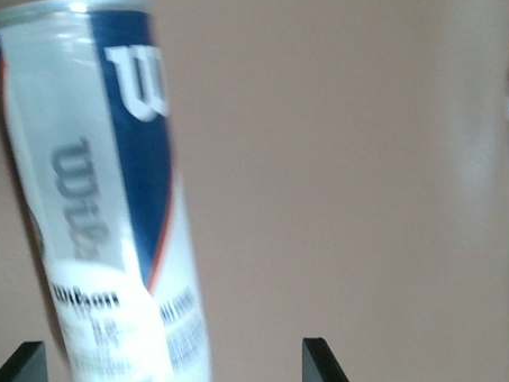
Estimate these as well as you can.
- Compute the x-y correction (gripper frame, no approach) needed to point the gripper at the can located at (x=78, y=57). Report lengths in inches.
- The gripper should go 1.6 in to the left and 4.4 in up.
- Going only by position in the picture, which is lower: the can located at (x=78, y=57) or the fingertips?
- The fingertips are lower in the picture.
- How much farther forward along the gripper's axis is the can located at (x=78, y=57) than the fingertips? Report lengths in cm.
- That'd be 3.2 cm.
